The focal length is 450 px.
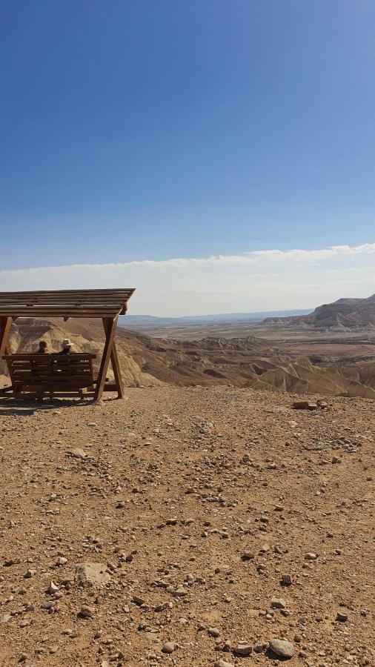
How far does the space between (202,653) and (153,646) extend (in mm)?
392

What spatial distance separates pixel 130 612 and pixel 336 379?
35.3 m

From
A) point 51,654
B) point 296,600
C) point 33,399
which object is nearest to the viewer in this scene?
point 51,654

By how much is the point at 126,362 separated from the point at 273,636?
107ft

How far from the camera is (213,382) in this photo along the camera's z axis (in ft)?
141

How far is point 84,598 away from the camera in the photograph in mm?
4160

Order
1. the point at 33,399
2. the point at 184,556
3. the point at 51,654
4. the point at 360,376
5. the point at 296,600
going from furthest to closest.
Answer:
1. the point at 360,376
2. the point at 33,399
3. the point at 184,556
4. the point at 296,600
5. the point at 51,654

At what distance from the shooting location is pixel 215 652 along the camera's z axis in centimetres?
357

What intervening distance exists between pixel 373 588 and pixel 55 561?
10.5 feet

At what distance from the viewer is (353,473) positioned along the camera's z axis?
7.40 m

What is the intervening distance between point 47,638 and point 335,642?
2326 mm

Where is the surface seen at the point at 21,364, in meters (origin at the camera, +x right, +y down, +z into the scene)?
(-4.50, 0.86, 12.37)

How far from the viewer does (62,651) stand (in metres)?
3.55

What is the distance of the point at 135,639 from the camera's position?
3.69m

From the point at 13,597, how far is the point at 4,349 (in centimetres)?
1001

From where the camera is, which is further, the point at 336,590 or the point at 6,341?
the point at 6,341

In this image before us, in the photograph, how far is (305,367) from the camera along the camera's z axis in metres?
41.3

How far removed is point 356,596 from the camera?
4.23 m

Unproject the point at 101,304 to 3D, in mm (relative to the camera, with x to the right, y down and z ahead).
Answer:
(-2390, -797, 12703)

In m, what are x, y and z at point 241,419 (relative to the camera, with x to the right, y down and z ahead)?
(1.24, 1.98, 10.54)

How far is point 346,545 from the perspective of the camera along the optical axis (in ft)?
16.9

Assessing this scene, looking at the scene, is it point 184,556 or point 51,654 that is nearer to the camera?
point 51,654

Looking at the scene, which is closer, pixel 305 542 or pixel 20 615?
pixel 20 615
